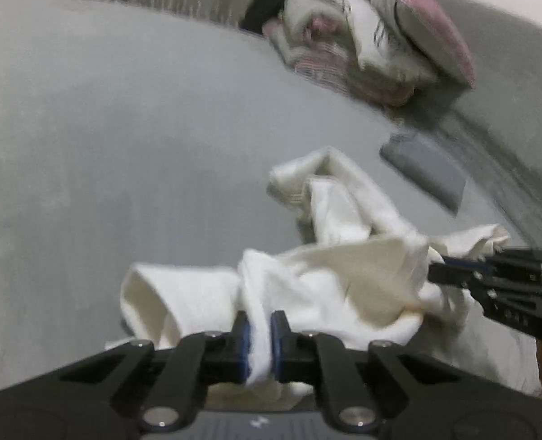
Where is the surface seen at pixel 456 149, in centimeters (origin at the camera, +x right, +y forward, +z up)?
(61.8, 100.3, 24.3)

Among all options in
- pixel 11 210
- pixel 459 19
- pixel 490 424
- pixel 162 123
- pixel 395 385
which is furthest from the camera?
pixel 459 19

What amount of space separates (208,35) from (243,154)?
0.85 meters

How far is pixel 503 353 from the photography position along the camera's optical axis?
0.33 metres

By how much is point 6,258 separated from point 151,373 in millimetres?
179

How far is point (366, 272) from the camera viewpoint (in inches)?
9.28

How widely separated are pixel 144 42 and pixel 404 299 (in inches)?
31.38

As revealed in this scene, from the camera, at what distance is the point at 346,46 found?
1.05 m

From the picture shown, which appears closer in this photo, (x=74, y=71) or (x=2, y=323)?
(x=2, y=323)

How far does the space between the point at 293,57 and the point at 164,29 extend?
1.454ft

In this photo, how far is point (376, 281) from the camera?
0.772ft

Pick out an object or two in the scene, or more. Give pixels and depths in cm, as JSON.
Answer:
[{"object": "grey bed", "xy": [82, 138], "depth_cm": 32.2}, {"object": "folded grey cloth", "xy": [425, 167], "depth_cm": 65.4}, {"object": "pink pillow", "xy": [427, 24], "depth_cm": 80.8}, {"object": "white garment", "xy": [352, 282], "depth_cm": 23.4}]

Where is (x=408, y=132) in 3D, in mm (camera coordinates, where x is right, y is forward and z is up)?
(452, 1034, 293)

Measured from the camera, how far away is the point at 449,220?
0.60 metres

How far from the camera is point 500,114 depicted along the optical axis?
0.87 meters

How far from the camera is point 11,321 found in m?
0.15

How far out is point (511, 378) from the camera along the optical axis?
0.30 m
